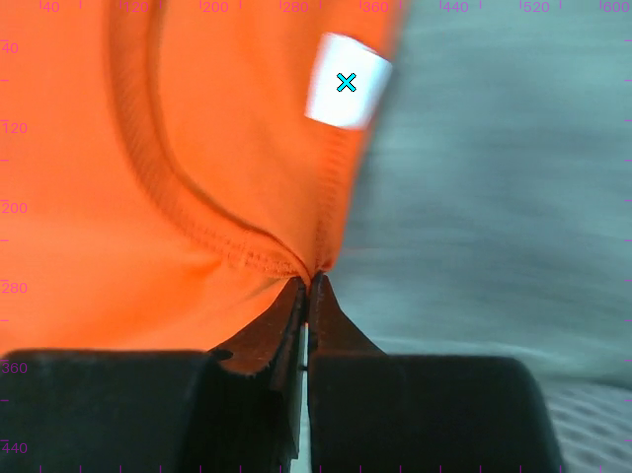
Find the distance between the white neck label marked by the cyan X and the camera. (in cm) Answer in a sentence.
The estimated depth of the white neck label marked by the cyan X from the camera is 13.7 cm.
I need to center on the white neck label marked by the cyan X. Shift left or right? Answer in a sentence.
From the hand's current position, the white neck label marked by the cyan X is to the right.
